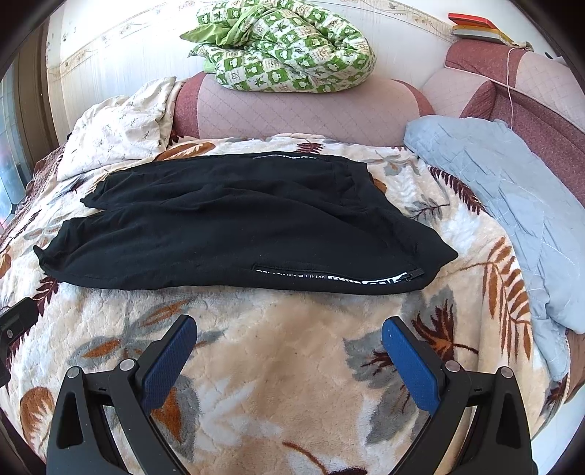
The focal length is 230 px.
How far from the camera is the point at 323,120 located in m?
0.50

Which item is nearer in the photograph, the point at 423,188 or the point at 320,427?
the point at 320,427

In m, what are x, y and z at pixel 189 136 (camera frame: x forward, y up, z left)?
(0.515, 0.316, 0.272)

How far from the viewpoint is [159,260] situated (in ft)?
0.69

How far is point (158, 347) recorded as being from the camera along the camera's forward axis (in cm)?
7.4

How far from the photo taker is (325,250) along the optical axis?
0.22 m

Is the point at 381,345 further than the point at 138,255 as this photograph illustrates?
No

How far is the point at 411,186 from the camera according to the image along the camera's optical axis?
331 mm

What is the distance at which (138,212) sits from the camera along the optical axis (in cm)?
25.3

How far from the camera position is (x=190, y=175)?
34.1cm

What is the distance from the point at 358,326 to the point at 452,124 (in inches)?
21.16

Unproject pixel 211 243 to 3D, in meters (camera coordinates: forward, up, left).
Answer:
(0.227, 0.009, 0.081)

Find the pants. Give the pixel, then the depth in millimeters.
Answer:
[234,227], 240 millimeters

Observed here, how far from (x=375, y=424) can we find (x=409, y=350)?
87 millimetres

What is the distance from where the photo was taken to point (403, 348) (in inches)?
3.27

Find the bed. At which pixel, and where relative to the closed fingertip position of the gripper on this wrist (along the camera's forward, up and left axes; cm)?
[292,365], offset (1.9, -4.6, -0.2)

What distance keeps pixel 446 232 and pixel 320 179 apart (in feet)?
0.66

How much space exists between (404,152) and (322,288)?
51.7 centimetres

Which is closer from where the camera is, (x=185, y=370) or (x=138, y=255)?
(x=185, y=370)
